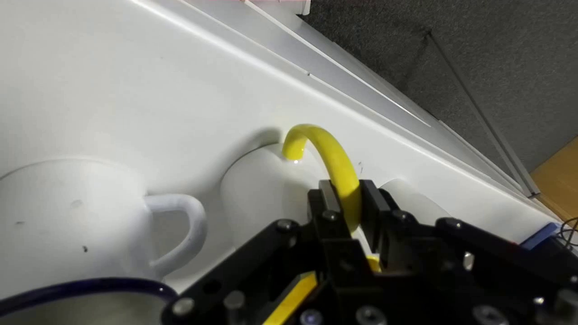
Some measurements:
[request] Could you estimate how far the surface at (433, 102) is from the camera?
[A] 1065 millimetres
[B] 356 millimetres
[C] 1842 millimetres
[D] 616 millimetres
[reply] C
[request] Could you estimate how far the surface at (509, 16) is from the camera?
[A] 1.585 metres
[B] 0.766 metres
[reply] A
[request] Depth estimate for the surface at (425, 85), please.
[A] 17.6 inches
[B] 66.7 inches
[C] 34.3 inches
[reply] B
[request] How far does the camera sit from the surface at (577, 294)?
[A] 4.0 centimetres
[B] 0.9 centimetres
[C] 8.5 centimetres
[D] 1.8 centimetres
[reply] C
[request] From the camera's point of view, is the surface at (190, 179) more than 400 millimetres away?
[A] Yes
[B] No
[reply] B
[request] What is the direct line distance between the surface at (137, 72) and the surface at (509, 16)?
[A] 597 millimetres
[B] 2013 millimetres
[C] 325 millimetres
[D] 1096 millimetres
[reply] B
